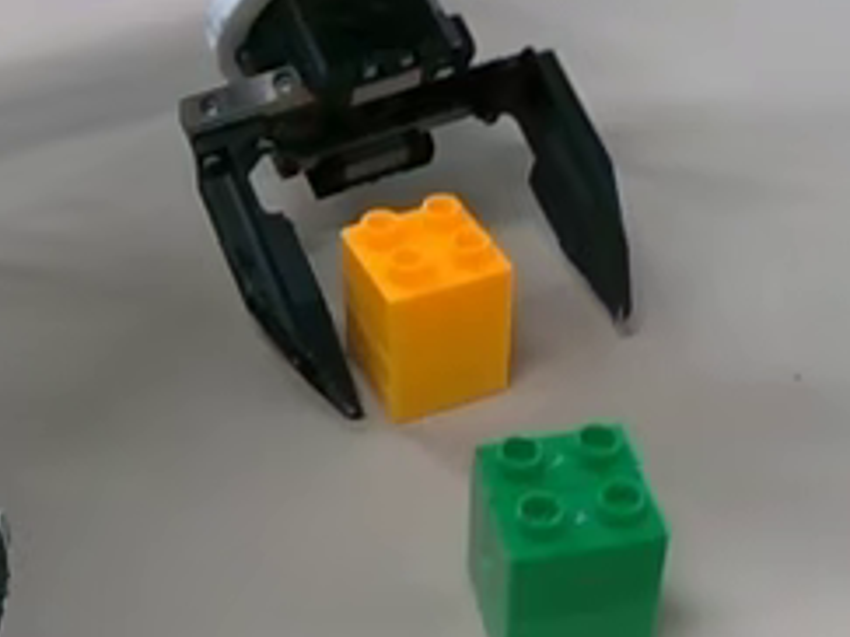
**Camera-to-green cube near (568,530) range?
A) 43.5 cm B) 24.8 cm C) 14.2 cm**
B) 24.8 cm

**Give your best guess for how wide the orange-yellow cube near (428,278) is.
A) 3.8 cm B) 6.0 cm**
A) 3.8 cm

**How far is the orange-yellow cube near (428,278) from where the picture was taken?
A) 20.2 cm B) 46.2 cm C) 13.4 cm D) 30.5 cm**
D) 30.5 cm

